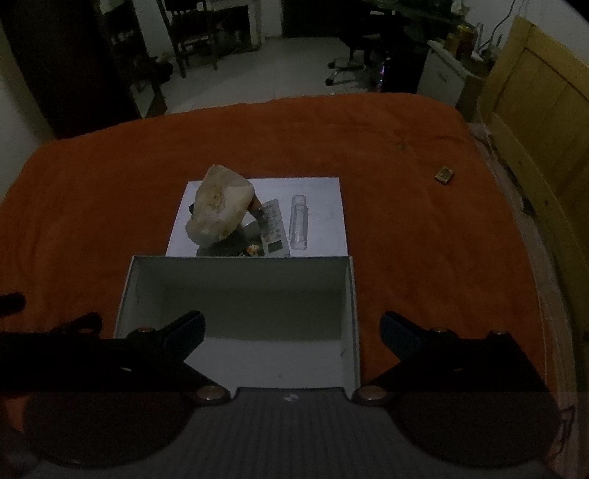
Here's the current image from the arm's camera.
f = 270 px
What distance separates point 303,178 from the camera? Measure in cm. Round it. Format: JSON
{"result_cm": 63}
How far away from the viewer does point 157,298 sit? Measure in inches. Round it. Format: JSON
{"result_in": 20}
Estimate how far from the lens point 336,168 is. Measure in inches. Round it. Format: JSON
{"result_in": 27}
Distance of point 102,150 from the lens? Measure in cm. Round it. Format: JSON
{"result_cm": 82}
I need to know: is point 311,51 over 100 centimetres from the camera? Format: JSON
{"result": true}
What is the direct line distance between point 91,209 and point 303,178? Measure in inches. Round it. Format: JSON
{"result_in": 26}
